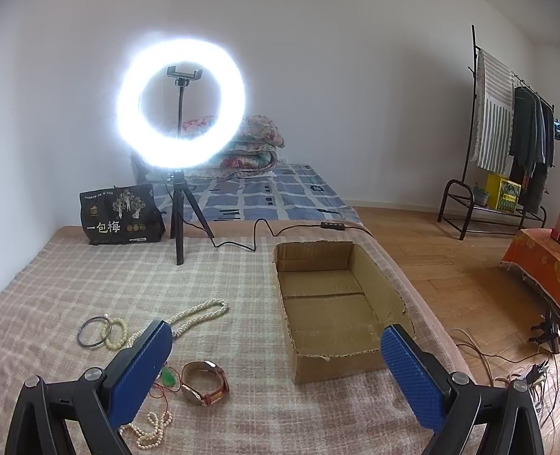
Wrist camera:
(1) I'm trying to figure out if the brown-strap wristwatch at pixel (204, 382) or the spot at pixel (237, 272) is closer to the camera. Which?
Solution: The brown-strap wristwatch at pixel (204, 382)
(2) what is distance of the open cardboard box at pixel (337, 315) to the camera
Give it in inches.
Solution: Approximately 15.1 in
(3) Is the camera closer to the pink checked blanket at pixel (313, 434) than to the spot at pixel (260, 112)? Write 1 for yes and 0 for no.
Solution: 1
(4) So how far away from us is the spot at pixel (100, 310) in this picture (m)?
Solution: Approximately 0.352 m
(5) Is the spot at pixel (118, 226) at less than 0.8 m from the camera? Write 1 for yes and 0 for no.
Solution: 1
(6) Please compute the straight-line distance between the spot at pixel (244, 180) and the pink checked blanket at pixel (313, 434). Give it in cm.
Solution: Approximately 114.2 cm
